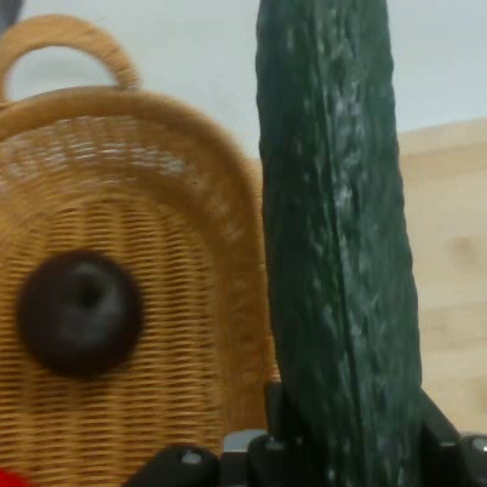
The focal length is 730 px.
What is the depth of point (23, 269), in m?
0.52
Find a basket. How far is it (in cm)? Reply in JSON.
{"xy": [120, 172], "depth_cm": 53.5}
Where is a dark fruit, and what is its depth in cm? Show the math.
Location: (80, 311)
Endpoints: (79, 251), (79, 376)
Apparent size = 376 - 251 = 125 px
True size ≈ 7.8 cm
Distance from the camera = focal length × true size / apparent size = 730 × 7.8 / 125 = 45.6 cm
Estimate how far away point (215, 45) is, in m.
0.59
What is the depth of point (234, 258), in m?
0.48
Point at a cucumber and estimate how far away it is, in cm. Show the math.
Location: (343, 297)
Endpoints: (267, 273), (411, 261)
Apparent size = √((411 - 267)² + (273 - 261)²) = 144 px
True size ≈ 3.0 cm
Distance from the camera = focal length × true size / apparent size = 730 × 3.0 / 144 = 15.2 cm
